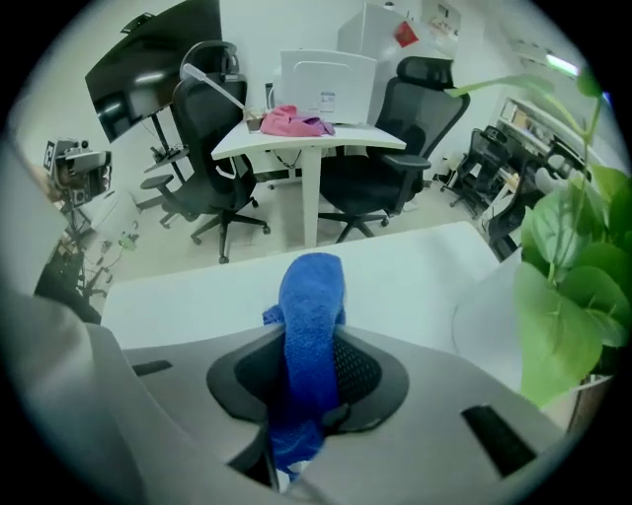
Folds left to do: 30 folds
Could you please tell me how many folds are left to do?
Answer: 30 folds
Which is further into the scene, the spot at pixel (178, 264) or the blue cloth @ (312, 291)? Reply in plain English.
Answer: Comparing the blue cloth @ (312, 291) and the spot at pixel (178, 264), the more distant object is the spot at pixel (178, 264).
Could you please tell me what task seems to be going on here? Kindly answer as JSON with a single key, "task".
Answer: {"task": "handling a cloth with the gripper"}
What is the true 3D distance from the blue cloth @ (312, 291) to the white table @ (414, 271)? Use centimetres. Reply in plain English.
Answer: A straight line from the blue cloth @ (312, 291) to the white table @ (414, 271) would be 11.6 cm long.
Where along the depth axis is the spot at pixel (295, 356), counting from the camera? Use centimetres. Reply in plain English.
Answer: The distance between the lens and the spot at pixel (295, 356) is 7.7 cm.
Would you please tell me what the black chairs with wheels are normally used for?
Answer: Sitting at a desk
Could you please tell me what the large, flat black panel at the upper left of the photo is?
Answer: It appears to be a large display screen.
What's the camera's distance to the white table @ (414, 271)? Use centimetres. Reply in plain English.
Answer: The depth at the white table @ (414, 271) is 14.1 cm.
